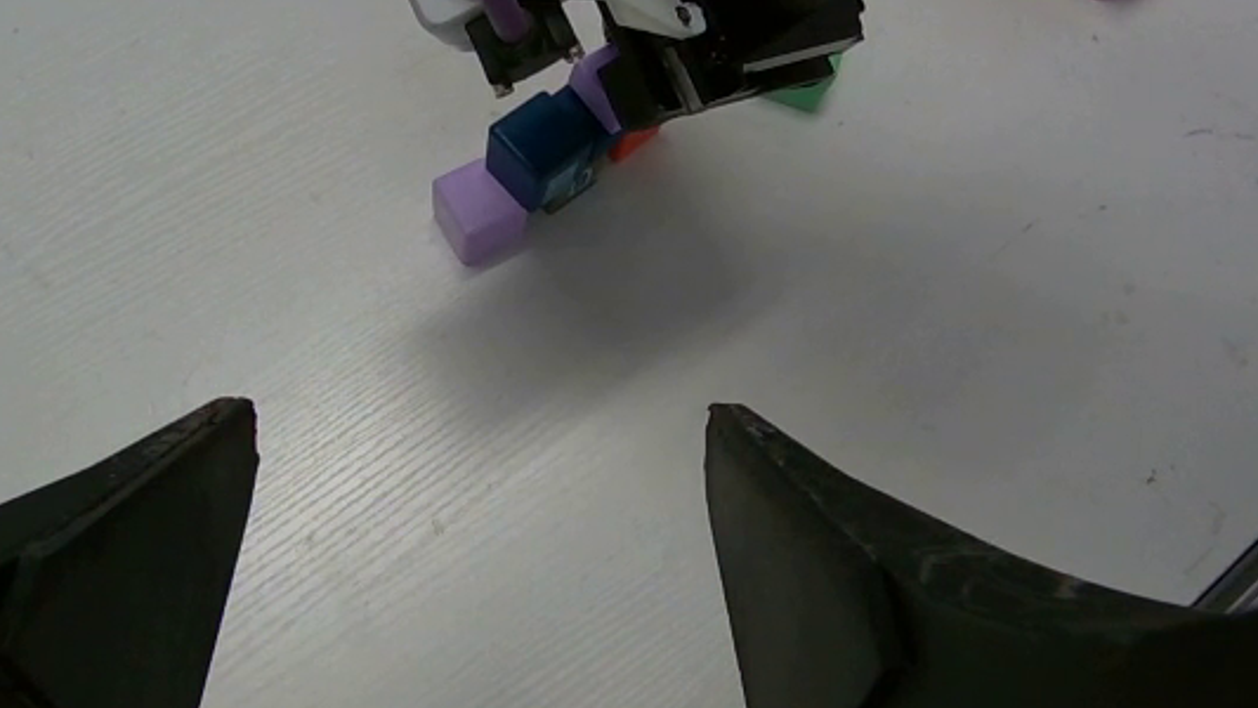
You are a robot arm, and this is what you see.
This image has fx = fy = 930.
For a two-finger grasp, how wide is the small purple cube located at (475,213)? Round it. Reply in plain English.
Somewhere near 3 centimetres.
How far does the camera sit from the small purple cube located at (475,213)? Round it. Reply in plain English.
Its depth is about 37 centimetres.
